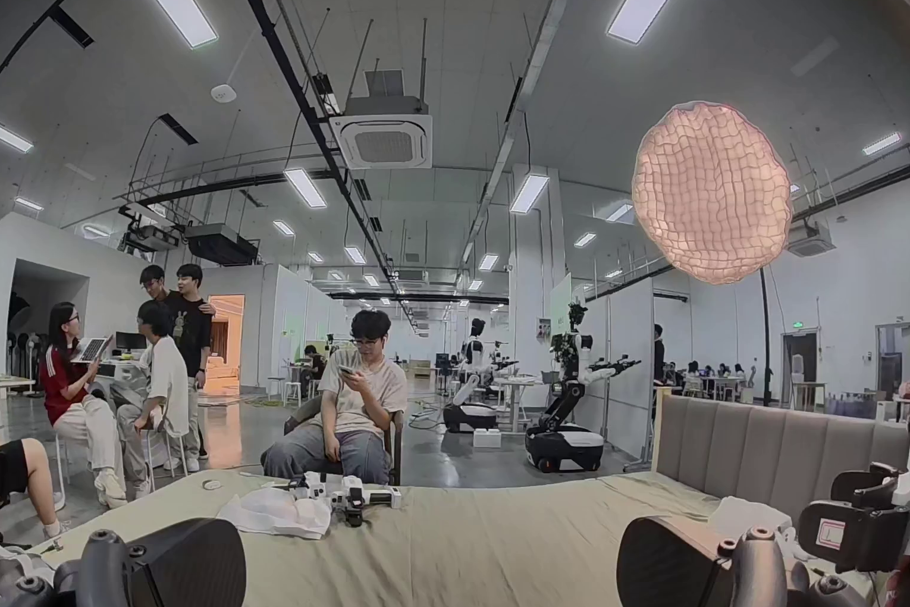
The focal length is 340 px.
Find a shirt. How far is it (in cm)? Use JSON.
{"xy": [384, 380], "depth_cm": 187.3}
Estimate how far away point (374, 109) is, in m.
2.766
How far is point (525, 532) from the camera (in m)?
0.854
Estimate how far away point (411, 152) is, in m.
3.340
